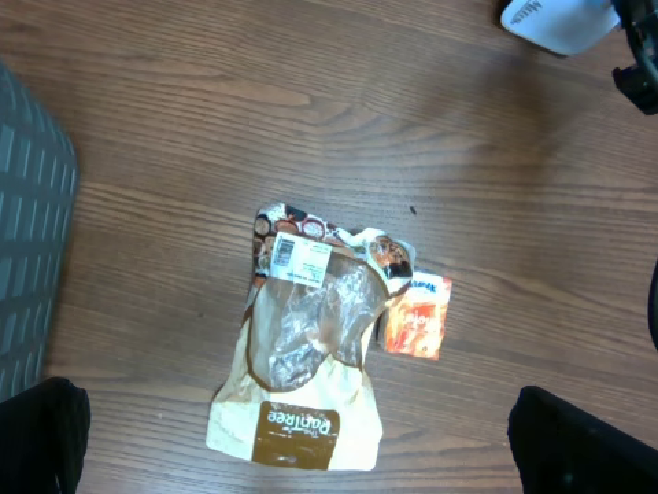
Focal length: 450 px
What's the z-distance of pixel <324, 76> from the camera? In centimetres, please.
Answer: 41.3 centimetres
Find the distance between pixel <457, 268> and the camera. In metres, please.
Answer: 0.432 metres
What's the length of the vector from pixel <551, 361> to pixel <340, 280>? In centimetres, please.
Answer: 23.4 centimetres
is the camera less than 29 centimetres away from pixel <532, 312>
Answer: nope
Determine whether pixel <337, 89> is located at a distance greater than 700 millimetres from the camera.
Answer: nope
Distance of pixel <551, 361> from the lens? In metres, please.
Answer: 0.447 metres
